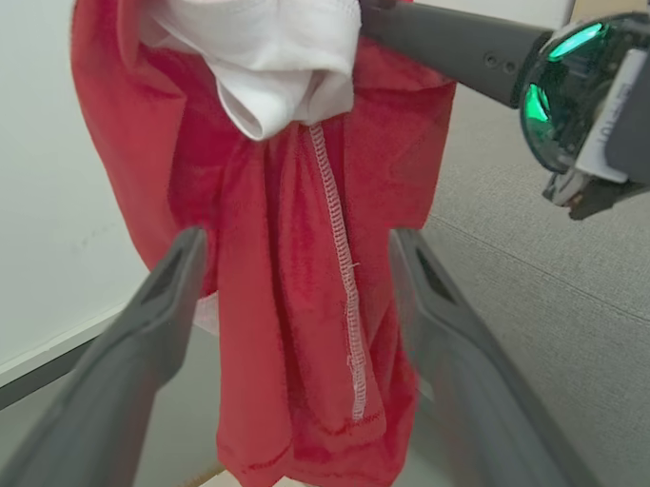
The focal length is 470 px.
Which is the more faraway one, the point at x=571, y=307 or the point at x=104, y=284?
=> the point at x=104, y=284
Along the viewing direction, how far away is the point at x=27, y=186?
=> about 20.7 inches
Distance of the point at x=489, y=135 from the lens?
=> about 22.1 inches
The point at x=571, y=307 and the point at x=204, y=427: distance?
=> about 18.5 inches
how far the point at x=27, y=186 from the point at x=489, y=135
=> about 22.2 inches
Guess how far the point at x=4, y=448 is from the lens.
=> about 22.4 inches
What distance is the point at x=170, y=467 from the camera at?
=> about 22.6 inches
What's the depth of the point at x=204, y=427 in this frame?
=> about 24.2 inches
